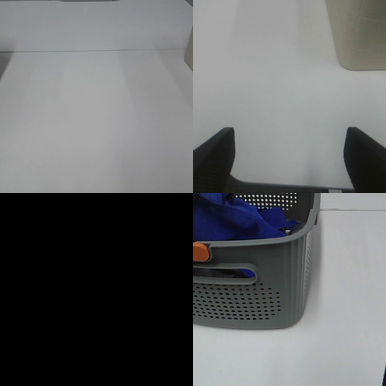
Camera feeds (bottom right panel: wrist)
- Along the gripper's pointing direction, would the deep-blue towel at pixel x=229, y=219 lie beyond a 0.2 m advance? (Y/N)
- Y
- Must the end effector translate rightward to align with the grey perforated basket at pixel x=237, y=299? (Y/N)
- N
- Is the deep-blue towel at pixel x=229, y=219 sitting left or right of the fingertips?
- left
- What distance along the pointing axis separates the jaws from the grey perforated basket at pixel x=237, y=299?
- approx. 0.253 m
